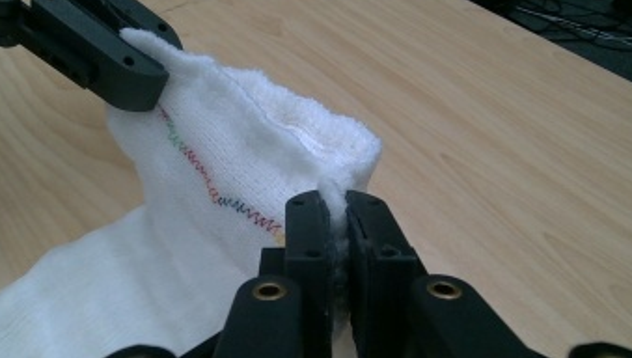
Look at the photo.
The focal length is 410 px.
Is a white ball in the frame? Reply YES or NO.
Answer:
NO
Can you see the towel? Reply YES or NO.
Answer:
YES
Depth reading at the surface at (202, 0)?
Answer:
The depth is 0.374 meters.
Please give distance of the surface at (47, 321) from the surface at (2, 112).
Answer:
Roughly 0.167 meters in a straight line.
